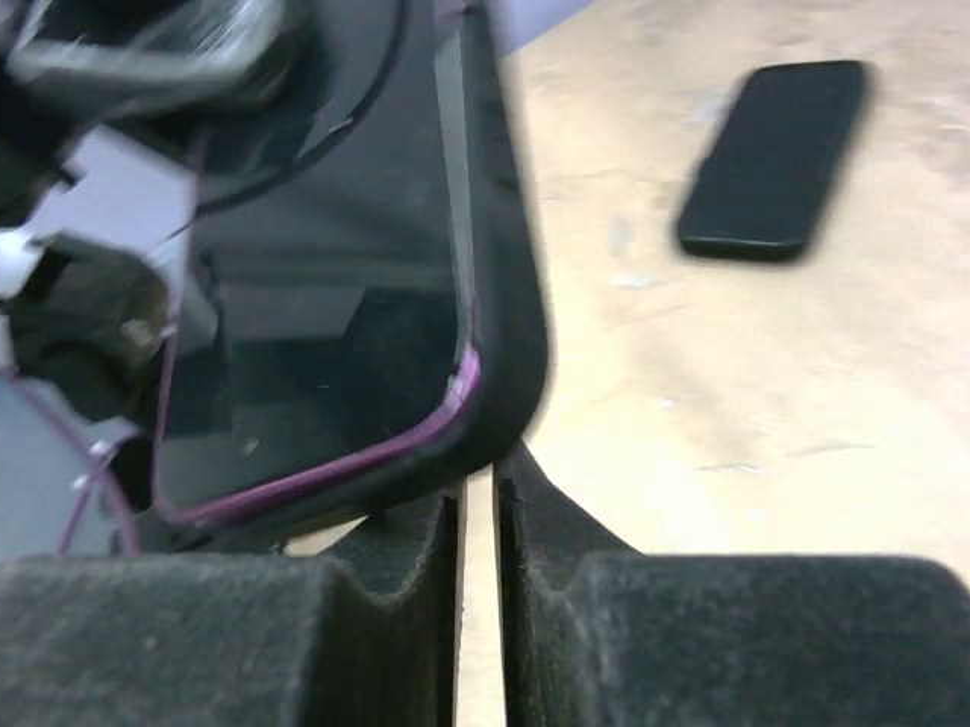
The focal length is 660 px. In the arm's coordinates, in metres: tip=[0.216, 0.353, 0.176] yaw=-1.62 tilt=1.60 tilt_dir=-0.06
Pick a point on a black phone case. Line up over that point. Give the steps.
Black phone case: pixel (476, 439)
Going straight down, the gripper lands at: (479, 441)
Error right in the image ≈ 0.027 m
Error up in the image ≈ -0.042 m
Image right, in the arm's axes = (cos(yaw), sin(yaw)) = (cos(-1.62), sin(-1.62)) = (-0.049, -0.999)
Image up, in the arm's axes = (-sin(yaw), cos(yaw)) = (0.999, -0.049)
Move = error right × image right + error up × image up = 0.027 × (-0.049, -0.999) + (-0.042) × (0.999, -0.049) = (-0.043, -0.025) m
Target = tip + move = (0.216, 0.353) + (-0.043, -0.025) = (0.173, 0.328) m
Length of the move = √((-0.043)² + (-0.025)²) = 0.050 m
Already lined up (within 0.02 m)? 0.050 ≥ 0.02, so no
